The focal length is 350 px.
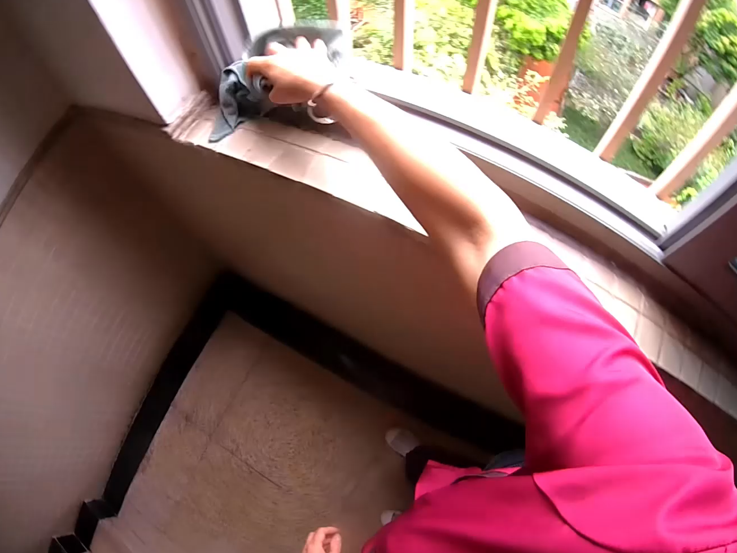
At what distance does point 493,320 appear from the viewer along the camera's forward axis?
193 mm

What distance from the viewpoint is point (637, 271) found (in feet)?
1.077

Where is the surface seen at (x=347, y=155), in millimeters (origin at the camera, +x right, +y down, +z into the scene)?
(-25, -150, 411)

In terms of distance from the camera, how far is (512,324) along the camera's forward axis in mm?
180

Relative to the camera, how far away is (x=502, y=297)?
190 mm

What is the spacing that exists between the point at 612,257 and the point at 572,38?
10.96 inches

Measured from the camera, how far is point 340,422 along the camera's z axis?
119.2cm

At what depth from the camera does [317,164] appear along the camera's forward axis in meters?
0.408

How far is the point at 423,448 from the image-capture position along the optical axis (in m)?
1.129

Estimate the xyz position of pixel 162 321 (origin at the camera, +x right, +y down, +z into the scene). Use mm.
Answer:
(-809, 168, 1179)

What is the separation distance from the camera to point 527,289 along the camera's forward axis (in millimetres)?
181

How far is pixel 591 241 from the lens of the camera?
0.346 m

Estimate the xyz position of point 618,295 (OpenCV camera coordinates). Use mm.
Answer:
(303, 19, 341)

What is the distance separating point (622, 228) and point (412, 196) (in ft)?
0.889

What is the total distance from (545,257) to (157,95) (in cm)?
51.0
